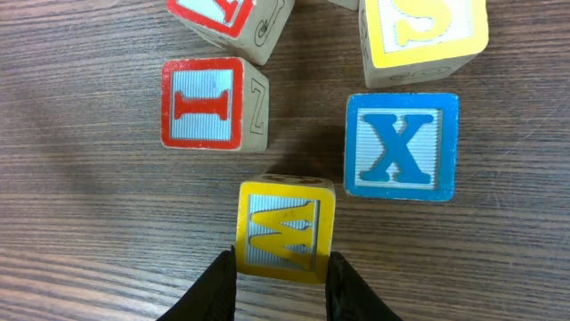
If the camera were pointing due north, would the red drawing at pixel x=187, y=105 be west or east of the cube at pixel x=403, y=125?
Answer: west
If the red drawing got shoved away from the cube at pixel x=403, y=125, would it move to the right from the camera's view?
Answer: no
